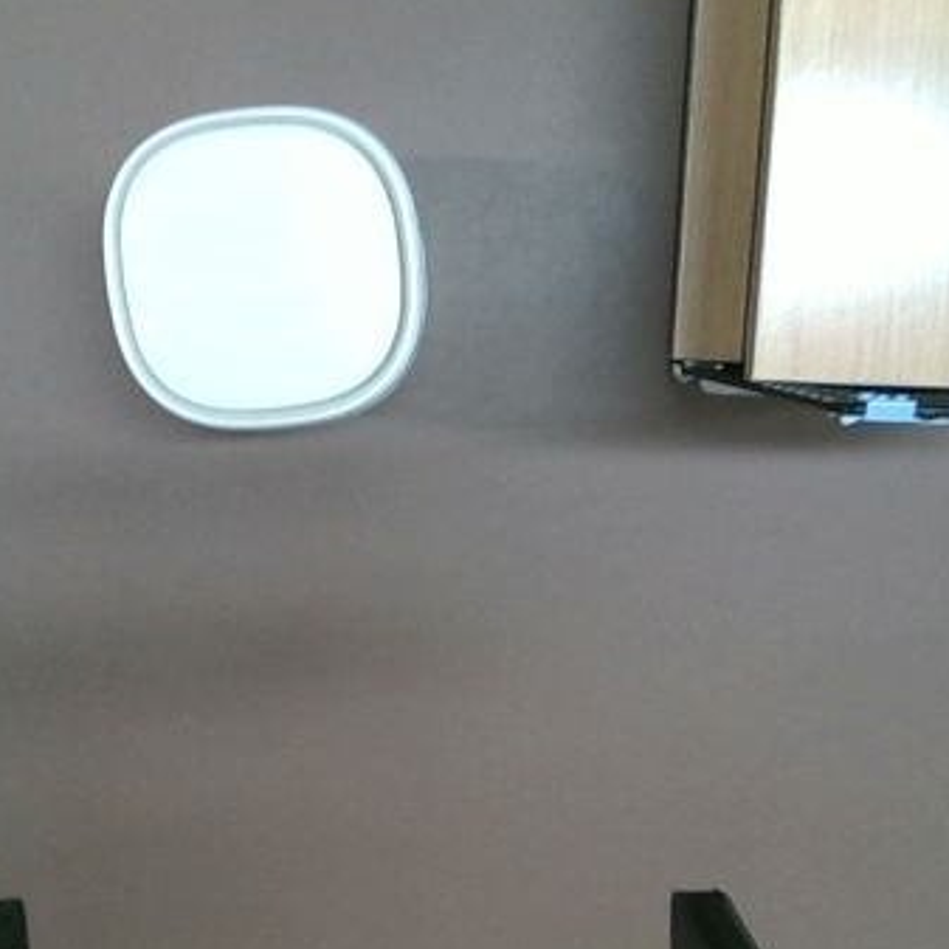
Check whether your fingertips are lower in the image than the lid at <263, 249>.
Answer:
Yes.
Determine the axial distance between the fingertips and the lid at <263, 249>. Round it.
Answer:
12 in.
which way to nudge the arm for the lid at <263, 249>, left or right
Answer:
Left.
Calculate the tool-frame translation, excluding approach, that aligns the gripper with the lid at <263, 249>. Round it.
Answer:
Left by 2 in, then up by 5 in.
